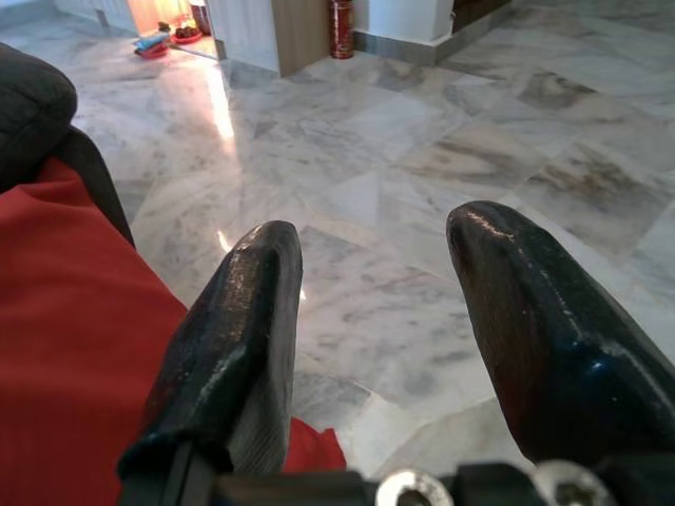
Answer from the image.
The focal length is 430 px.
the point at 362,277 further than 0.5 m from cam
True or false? true
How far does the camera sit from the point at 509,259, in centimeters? 7.0
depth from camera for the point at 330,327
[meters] 0.862
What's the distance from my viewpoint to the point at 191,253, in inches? 40.3
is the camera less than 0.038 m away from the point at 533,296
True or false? false
